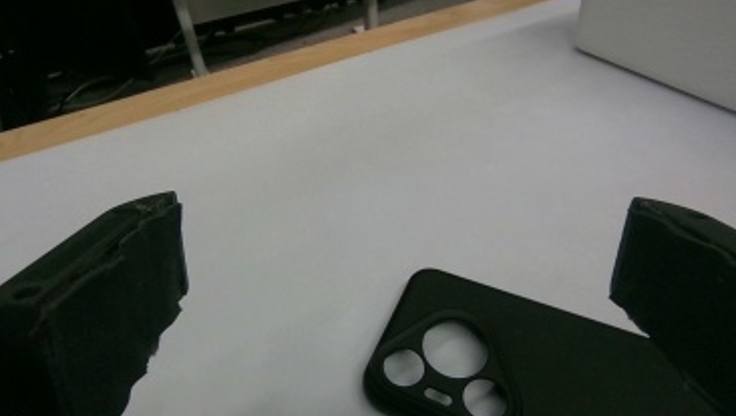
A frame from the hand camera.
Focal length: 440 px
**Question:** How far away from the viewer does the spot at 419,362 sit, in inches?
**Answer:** Roughly 7.8 in.

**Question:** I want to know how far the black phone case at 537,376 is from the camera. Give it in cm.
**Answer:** I'd say 18.8 cm.

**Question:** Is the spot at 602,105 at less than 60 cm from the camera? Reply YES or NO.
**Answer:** YES.

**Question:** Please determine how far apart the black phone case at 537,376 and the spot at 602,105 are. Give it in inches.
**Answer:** Straight line: 10.2 in.

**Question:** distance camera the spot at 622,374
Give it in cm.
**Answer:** About 18.7 cm.

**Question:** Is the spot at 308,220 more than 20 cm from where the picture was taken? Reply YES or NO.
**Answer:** YES.

